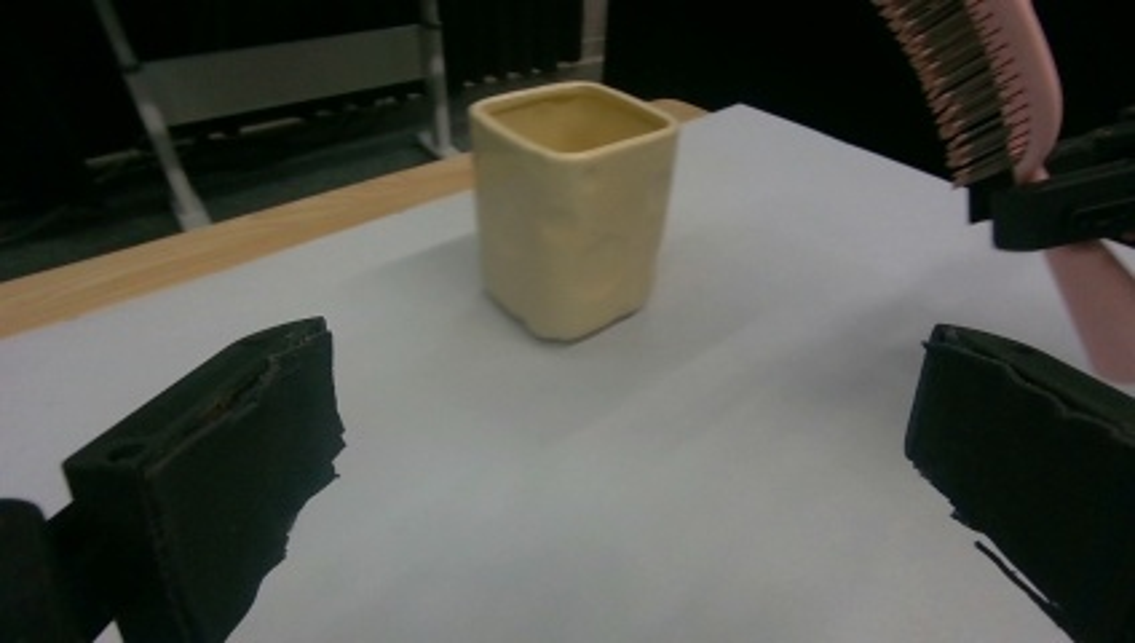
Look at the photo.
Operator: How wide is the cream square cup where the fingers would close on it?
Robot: about 3.8 inches
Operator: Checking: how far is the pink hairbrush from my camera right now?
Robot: about 7.2 inches
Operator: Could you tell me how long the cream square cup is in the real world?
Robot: about 5.4 inches
